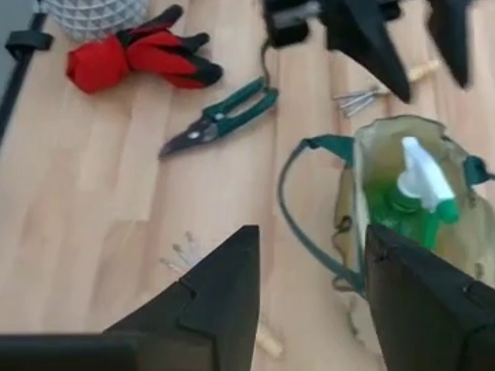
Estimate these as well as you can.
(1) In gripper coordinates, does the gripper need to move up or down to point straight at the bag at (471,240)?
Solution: Down.
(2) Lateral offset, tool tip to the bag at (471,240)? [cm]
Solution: Right: 16.3 centimetres.
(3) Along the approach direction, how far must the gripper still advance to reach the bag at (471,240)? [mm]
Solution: 246 millimetres.
